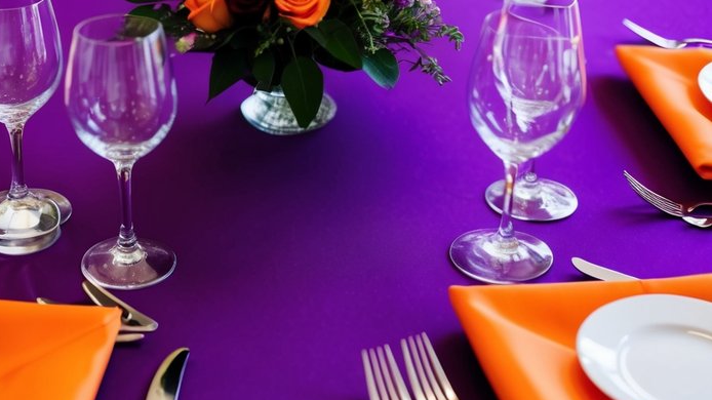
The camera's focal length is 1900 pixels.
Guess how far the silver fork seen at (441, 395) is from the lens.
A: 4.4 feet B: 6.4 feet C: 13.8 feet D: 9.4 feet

A

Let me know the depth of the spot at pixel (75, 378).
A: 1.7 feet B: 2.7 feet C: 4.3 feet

C

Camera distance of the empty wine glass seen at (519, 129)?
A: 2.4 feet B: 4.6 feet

B

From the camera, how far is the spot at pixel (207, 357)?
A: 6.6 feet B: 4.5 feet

B

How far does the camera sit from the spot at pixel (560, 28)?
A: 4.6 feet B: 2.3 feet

A

